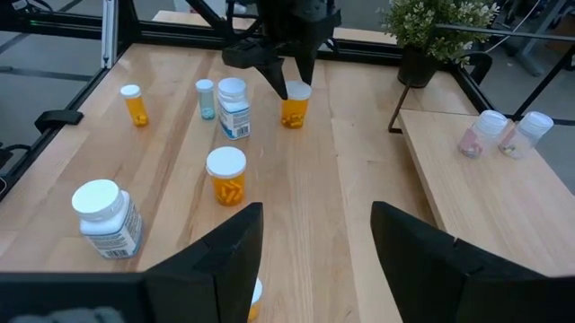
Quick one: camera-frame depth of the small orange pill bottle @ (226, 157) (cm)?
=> 33.6 centimeters.
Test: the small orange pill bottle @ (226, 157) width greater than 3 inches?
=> No.
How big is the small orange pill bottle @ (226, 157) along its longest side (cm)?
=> 7.4 centimeters.
